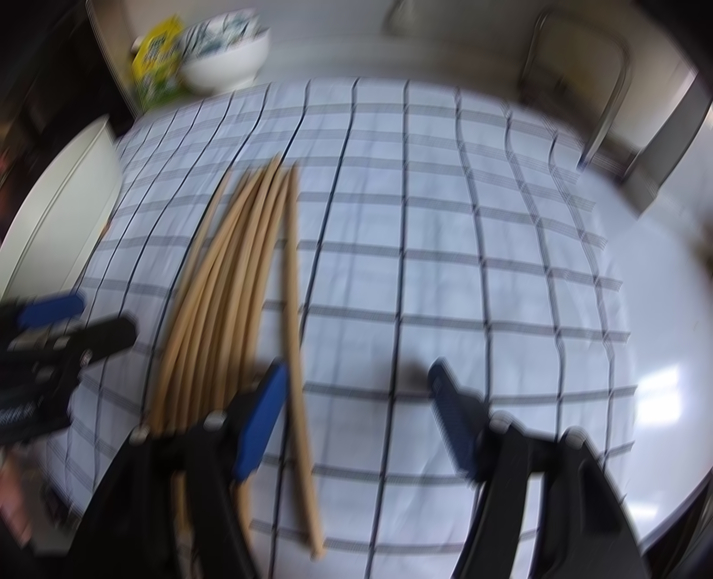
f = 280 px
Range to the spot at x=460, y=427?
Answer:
From the viewpoint of this photo, the spot at x=460, y=427 is 0.078 meters away.
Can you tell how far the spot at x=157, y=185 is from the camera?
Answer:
The image puts the spot at x=157, y=185 at a depth of 0.188 meters.
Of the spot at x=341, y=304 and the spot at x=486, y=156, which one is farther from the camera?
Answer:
Between the spot at x=486, y=156 and the spot at x=341, y=304, the more distant from the lens is the spot at x=486, y=156.
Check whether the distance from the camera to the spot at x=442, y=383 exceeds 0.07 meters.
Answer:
yes
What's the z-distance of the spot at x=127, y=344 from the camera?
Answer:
The camera sees the spot at x=127, y=344 at a depth of 0.098 meters.
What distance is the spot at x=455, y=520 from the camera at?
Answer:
Looking through the camera, the spot at x=455, y=520 is about 0.092 meters away.
